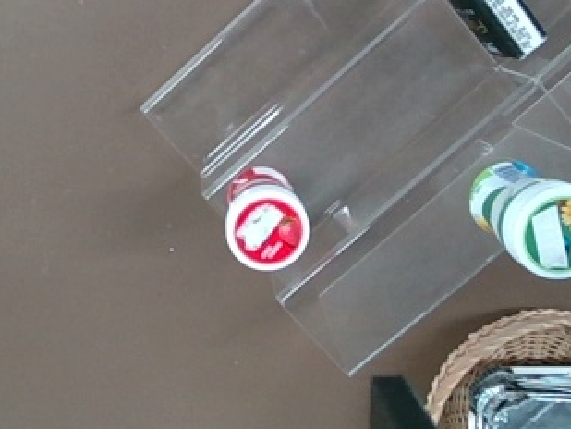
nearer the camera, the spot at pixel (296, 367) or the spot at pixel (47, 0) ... The spot at pixel (47, 0)
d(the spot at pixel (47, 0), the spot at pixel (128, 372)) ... 339 mm
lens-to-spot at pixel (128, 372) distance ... 678 mm
